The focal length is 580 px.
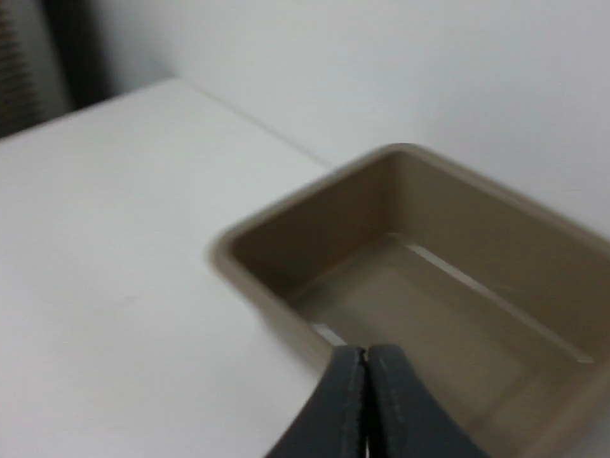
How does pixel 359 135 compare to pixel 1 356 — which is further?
pixel 359 135

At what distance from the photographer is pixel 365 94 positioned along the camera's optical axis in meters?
0.607

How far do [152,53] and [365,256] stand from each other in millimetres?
608

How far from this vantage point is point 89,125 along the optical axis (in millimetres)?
806

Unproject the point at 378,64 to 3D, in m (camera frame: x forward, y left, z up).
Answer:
(0.570, -0.073, 0.163)

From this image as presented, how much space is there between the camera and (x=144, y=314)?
0.530 m

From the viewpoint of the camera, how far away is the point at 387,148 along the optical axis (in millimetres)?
559

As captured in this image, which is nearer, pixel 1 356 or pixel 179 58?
pixel 1 356

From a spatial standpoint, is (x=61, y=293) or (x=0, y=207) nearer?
(x=61, y=293)

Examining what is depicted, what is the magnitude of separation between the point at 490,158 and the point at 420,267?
0.404 feet

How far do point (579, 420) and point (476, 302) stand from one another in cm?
19.5

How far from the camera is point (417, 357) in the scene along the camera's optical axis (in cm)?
47.5

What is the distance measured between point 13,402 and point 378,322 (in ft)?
0.973

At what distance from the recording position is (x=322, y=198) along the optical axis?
523mm

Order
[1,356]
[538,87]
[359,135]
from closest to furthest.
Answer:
[538,87], [1,356], [359,135]

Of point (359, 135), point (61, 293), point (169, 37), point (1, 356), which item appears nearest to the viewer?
point (1, 356)

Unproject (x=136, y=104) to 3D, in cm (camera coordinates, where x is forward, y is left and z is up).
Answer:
(85.0, 23.8, 17.7)

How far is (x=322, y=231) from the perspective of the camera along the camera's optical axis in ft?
1.764

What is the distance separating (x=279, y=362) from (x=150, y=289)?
15.5cm

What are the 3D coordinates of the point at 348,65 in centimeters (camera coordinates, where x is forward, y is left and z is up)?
(60.7, -4.6, 17.2)

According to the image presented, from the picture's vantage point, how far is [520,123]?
466 mm

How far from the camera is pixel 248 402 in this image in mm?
453

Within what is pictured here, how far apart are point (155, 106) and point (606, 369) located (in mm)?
685
